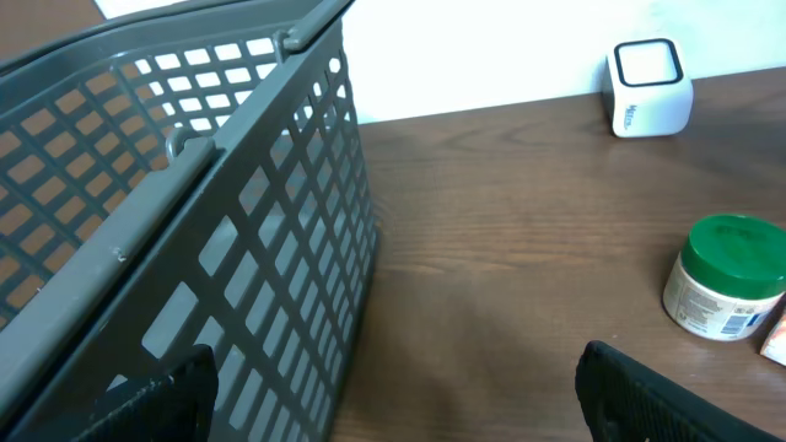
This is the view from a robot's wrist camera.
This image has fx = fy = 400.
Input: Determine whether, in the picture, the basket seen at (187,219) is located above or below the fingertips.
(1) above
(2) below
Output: (1)
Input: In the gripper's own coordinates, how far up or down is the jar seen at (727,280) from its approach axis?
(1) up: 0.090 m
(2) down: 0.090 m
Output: (2)
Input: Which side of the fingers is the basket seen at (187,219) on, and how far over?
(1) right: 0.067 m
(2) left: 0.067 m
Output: (2)
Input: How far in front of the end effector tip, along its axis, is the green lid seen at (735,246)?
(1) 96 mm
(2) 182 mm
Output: (2)
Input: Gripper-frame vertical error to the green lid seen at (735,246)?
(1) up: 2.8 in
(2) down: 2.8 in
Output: (2)
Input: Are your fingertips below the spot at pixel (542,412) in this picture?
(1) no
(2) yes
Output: (1)
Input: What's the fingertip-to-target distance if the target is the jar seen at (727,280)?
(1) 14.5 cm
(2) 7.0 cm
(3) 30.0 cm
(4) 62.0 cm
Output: (3)
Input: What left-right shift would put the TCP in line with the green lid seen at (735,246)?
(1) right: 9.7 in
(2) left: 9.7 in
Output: (1)
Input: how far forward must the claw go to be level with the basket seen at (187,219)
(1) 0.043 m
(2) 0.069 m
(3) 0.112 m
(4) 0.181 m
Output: (1)
